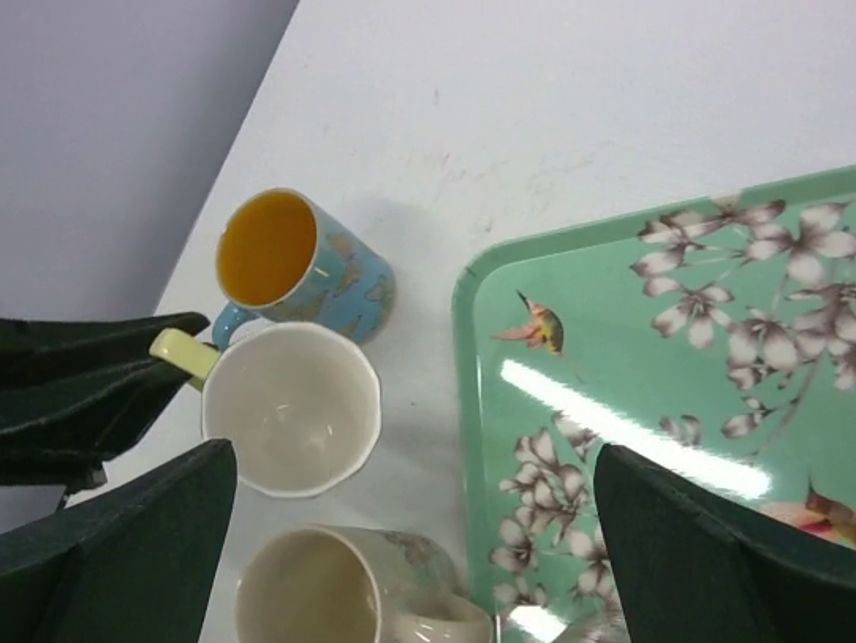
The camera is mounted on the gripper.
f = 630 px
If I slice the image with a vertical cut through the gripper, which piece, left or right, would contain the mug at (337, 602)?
left
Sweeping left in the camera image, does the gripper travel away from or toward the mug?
toward
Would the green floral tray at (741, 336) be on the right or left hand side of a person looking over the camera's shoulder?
right
